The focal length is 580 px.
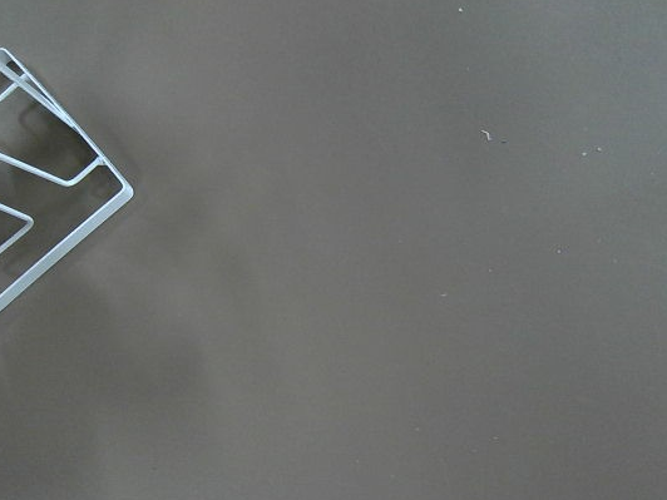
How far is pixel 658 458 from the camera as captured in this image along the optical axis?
33.7 centimetres

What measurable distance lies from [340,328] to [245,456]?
0.095 meters

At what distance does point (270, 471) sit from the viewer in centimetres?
34.4

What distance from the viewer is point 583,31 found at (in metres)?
0.384

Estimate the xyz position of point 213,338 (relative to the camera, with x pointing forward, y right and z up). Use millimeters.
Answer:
(359, -74, -55)

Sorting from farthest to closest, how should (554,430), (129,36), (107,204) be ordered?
(129,36), (107,204), (554,430)

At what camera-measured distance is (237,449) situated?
0.347 m

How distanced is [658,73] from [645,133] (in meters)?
0.042

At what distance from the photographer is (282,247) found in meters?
0.368

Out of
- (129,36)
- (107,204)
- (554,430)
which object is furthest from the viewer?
(129,36)

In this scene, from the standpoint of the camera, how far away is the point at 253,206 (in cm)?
37.3

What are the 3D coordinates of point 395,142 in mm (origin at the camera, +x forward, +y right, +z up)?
(376, 40, 69)

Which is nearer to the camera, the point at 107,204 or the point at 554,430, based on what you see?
the point at 554,430

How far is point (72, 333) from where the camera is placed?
36.3cm

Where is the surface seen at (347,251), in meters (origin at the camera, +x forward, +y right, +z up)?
(0.365, 0.009, -0.001)

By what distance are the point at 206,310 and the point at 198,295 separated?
11 millimetres

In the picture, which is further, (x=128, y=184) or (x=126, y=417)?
(x=128, y=184)

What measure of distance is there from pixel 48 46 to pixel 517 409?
0.385 meters

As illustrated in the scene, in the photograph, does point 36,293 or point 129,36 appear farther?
point 129,36

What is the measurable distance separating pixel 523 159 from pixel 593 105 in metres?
0.058

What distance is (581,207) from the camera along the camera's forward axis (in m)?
0.364

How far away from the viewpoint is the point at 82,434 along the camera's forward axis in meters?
0.352

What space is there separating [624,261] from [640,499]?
139mm
